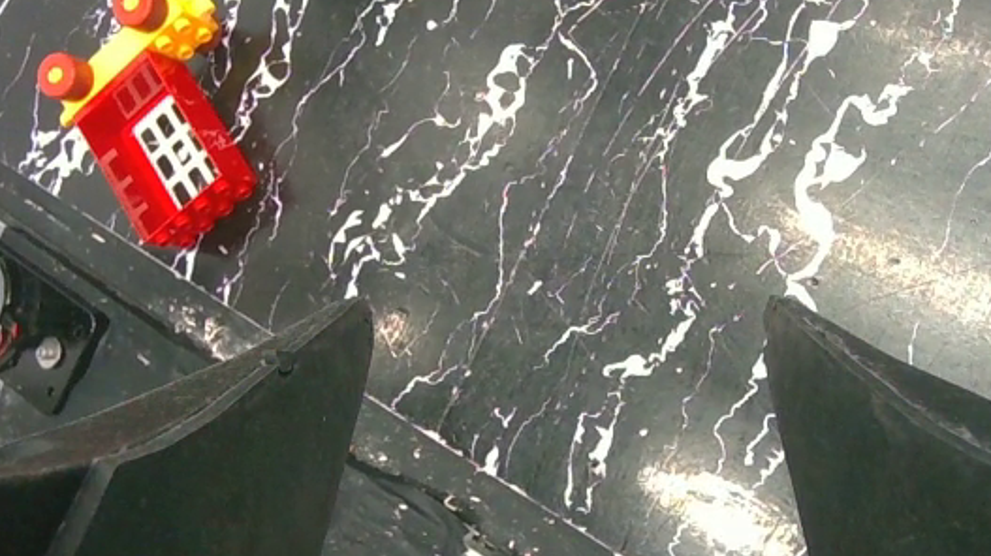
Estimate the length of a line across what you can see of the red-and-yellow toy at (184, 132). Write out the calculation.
True size ≈ 12.3 cm
Opposite edges: (117, 32), (232, 203)
Apparent size = √((232 - 117)² + (203 - 32)²) = 206 px
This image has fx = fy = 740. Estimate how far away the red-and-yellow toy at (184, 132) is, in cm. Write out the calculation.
Depth = focal length · true size / apparent size = 740 · 12.3 / 206 = 44.2 cm
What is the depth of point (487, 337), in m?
0.369
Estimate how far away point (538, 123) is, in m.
0.382
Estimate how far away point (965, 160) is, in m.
0.312
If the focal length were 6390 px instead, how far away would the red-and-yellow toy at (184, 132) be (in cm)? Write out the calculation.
Depth = focal length · true size / apparent size = 6390 · 12.3 / 206 = 381.5 cm
